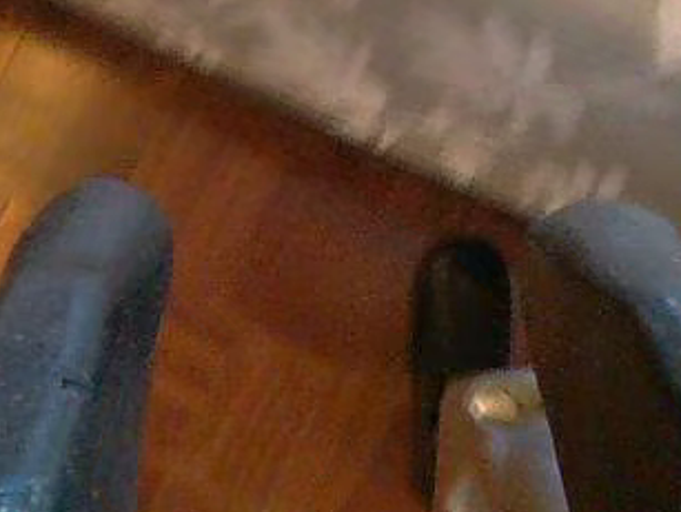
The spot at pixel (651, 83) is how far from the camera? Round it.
About 0.28 m

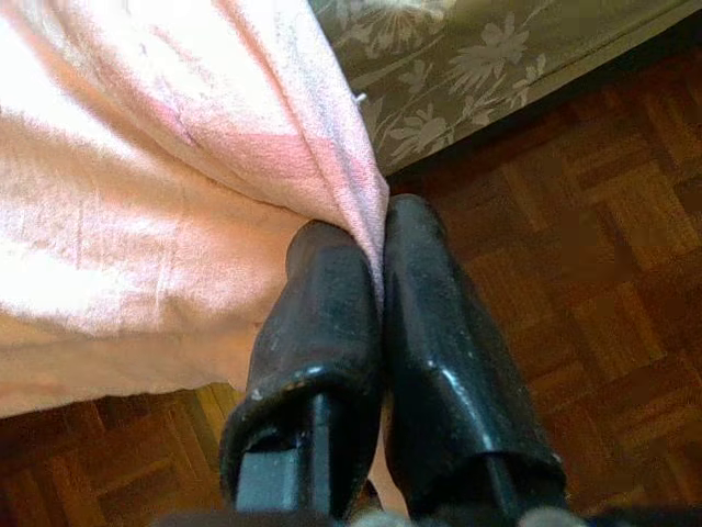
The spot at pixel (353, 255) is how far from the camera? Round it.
About 0.07 m

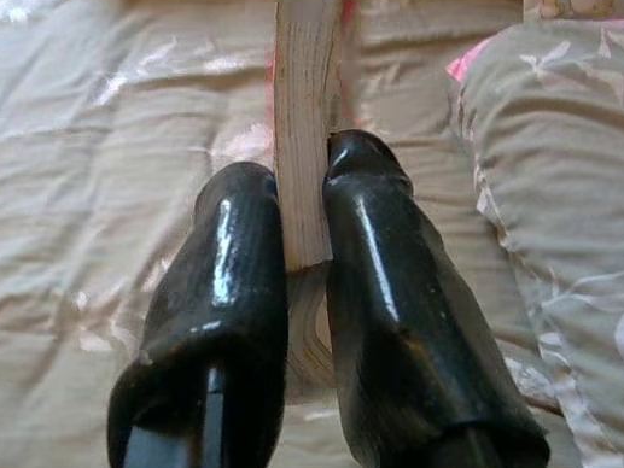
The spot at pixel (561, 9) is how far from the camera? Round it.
About 0.59 m

